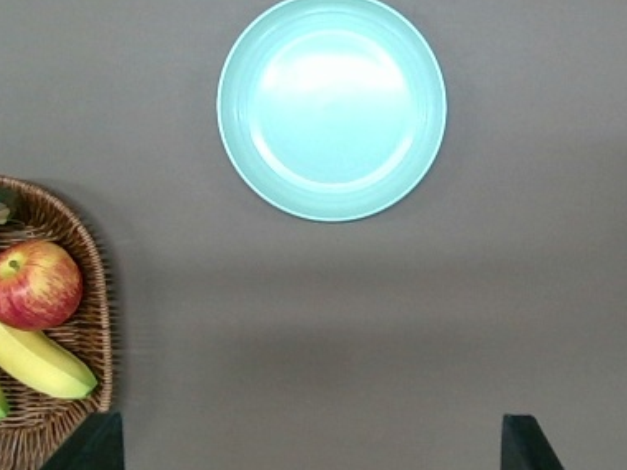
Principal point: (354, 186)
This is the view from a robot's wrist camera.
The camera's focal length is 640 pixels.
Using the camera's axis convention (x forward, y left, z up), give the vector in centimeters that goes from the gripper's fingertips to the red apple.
[35.2, 25.1, -1.6]

